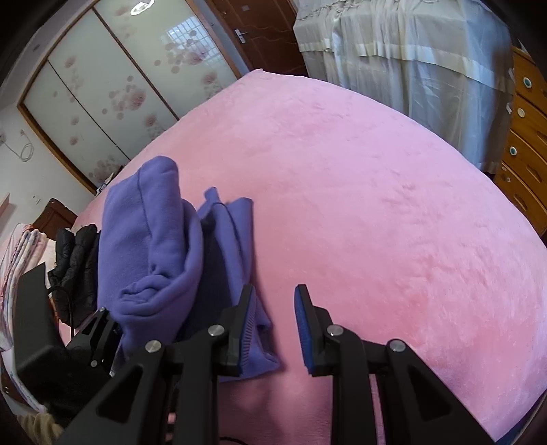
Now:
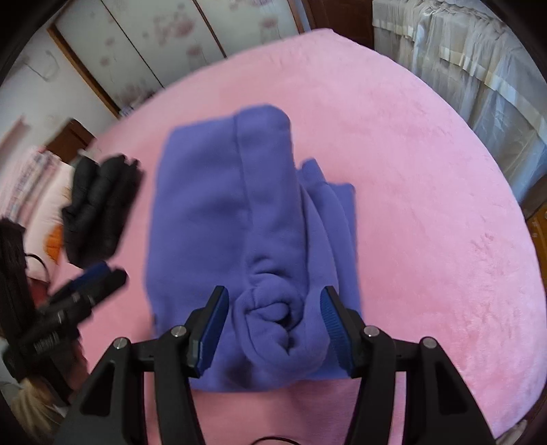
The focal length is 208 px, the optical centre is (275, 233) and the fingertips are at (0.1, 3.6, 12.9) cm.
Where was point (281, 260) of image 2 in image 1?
[162, 264]
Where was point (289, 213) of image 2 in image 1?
[167, 229]
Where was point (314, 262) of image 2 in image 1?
[186, 261]
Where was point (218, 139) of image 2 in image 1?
[130, 190]
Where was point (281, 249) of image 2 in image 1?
[162, 256]
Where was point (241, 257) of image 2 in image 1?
[148, 271]
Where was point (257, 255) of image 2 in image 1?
[151, 265]
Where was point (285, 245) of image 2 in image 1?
[165, 253]
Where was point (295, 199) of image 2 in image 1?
[173, 219]
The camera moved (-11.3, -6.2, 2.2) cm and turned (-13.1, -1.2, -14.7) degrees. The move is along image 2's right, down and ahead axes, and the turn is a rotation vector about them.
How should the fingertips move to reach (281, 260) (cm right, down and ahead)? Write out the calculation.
Match in image 1: (162, 264)
Lens distortion: too large to triangulate
Depth ≈ 15.7 cm
Right of the camera = (x − centre x) × depth / focal length = (281 − 275) × 15.7 / 208 = 0.5 cm
Down from the camera = (y − centre y) × depth / focal length = (260 − 233) × 15.7 / 208 = 2.0 cm
From the fingertips = (right, down, depth) − fingertips = (0.5, 2.0, 15.7) − (0.1, 3.6, 12.9) = (0.4, -1.6, 2.8) cm
Between the fingers? no
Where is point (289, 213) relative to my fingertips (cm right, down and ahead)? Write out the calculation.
Match in image 1: (167, 229)
Lens distortion: too large to triangulate
Depth ≈ 16.5 cm
Right of the camera = (x − centre x) × depth / focal length = (289 − 275) × 16.5 / 208 = 1.1 cm
Down from the camera = (y − centre y) × depth / focal length = (213 − 233) × 16.5 / 208 = -1.6 cm
From the fingertips = (right, down, depth) − fingertips = (1.1, -1.6, 16.5) − (0.1, 3.6, 12.9) = (1.0, -5.2, 3.6) cm
Between the fingers? no
